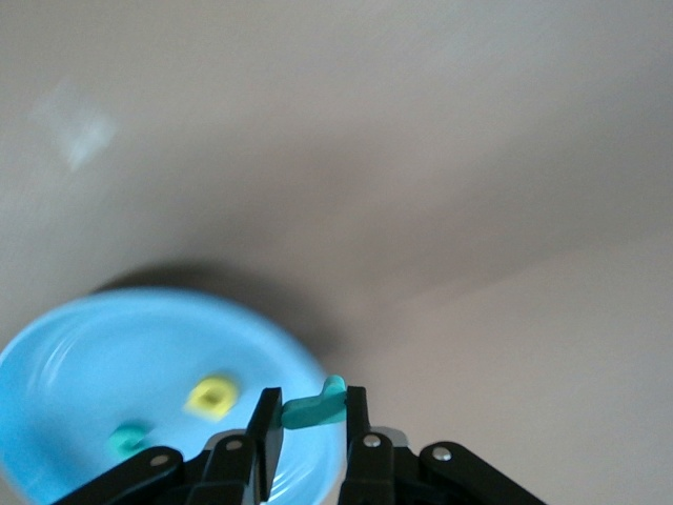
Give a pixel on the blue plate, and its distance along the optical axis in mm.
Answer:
(96, 359), 232 mm

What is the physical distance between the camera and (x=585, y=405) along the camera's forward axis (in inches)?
10.30

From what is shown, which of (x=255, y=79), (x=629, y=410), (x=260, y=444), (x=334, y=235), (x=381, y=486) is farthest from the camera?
(x=629, y=410)

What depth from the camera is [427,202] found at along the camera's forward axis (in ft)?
0.680

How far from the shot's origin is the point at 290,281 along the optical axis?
22.2 centimetres

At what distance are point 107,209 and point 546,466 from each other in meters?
0.321

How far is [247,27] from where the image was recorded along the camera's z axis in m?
0.175

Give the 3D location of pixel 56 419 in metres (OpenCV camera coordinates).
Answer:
(-0.170, 0.097, 0.241)

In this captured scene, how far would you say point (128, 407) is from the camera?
0.247 m

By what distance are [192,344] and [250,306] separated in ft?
0.131

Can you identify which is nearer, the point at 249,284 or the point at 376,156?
the point at 376,156

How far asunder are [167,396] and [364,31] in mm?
226

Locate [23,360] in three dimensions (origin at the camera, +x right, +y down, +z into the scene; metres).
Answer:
(-0.169, 0.055, 0.217)

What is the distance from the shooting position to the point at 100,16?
0.172 metres

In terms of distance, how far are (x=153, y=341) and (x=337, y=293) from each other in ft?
0.352

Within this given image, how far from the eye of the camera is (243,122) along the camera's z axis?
190 mm

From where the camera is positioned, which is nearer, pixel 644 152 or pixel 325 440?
pixel 644 152

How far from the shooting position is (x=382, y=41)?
178 millimetres
